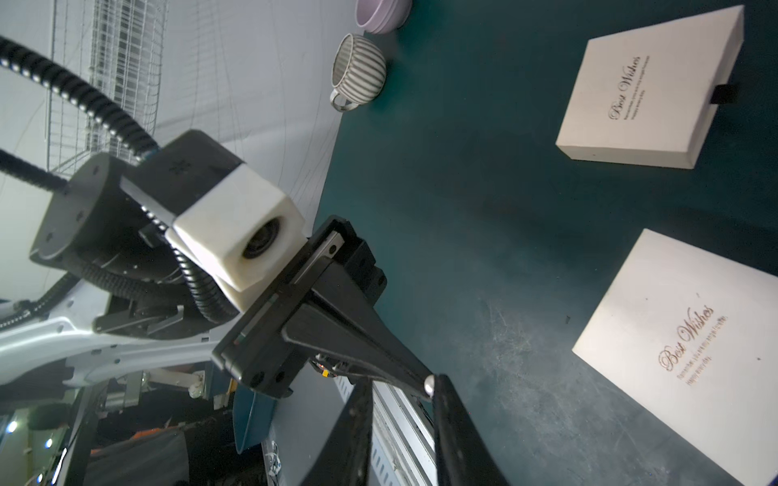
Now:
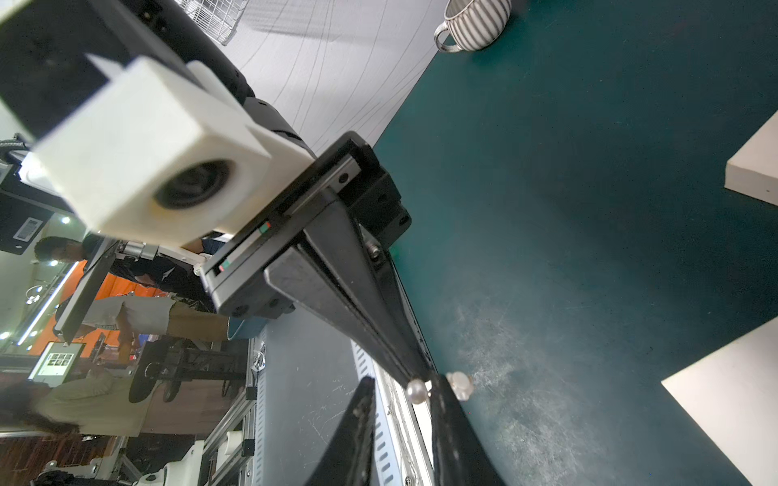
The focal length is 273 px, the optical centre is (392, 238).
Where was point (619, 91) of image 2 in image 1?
[479, 103]
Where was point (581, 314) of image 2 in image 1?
[511, 306]
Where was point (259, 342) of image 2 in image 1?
[270, 443]
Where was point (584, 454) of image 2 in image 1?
[553, 438]
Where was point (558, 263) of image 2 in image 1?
[481, 266]
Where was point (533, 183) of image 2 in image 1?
[444, 202]
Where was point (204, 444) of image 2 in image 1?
out of view
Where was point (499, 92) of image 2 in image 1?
[397, 131]
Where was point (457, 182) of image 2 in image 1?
[388, 220]
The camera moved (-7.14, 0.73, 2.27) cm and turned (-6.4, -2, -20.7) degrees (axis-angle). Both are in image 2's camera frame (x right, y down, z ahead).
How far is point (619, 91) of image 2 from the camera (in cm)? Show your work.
Match in image 1: (479, 103)
Lens distortion: small, but non-square pixels can throw off triangulation
Estimated depth ≈ 29.5 cm
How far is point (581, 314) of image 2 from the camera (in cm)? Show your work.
Match in image 1: (511, 306)
Lens distortion: small
Corrected for the turn = (511, 306) rotated by (6.4, 2, 20.7) degrees = (493, 314)
Parallax in x = 493 − 581 = -88 px
Pixels from centre = 493 − 392 = 101 px
Depth = (focal length × move right − pixels from centre × move ahead) ÷ parallax = (273 × (-7.14) − 101 × 2.27) ÷ (-88) = (-1949.22 − 229.27) ÷ (-88) = -2178.49 ÷ (-88) = 24.8 cm
